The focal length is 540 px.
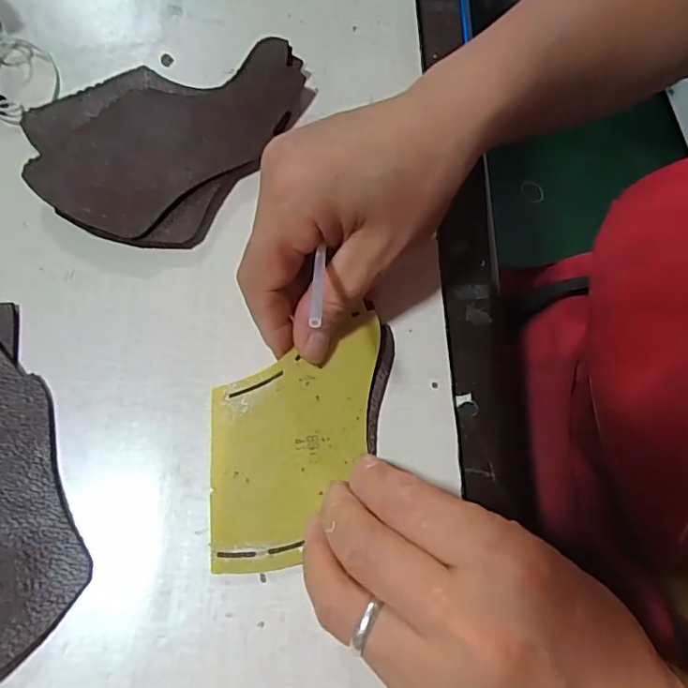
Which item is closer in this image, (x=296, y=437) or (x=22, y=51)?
(x=296, y=437)

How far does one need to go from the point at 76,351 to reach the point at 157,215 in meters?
0.08

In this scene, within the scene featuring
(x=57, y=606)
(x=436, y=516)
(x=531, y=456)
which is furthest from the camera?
(x=531, y=456)

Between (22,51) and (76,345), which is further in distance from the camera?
(22,51)

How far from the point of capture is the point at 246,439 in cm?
23.7

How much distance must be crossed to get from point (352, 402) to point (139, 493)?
102mm

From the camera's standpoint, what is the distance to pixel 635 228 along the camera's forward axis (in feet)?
0.68

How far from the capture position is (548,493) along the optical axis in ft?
0.94

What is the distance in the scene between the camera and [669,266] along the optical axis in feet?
0.59

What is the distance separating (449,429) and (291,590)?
0.10 meters

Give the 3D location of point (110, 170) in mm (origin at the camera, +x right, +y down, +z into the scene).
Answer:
(-122, -91, 281)

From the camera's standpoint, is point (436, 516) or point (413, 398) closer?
point (436, 516)

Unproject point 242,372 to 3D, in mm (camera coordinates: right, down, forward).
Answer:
(-48, 14, 257)

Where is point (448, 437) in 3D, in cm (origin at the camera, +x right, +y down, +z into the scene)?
(4.8, 4.3, 25.0)

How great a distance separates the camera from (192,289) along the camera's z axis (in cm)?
27.3

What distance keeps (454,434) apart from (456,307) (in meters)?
0.07

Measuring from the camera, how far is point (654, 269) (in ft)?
0.62

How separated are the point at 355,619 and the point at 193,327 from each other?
155 millimetres

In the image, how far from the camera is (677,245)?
0.18 metres

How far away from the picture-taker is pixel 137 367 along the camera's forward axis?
25.7 cm

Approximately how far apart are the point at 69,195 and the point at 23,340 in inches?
3.01

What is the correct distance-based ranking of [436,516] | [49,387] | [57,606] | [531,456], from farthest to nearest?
[531,456]
[49,387]
[57,606]
[436,516]

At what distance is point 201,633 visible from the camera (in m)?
0.22
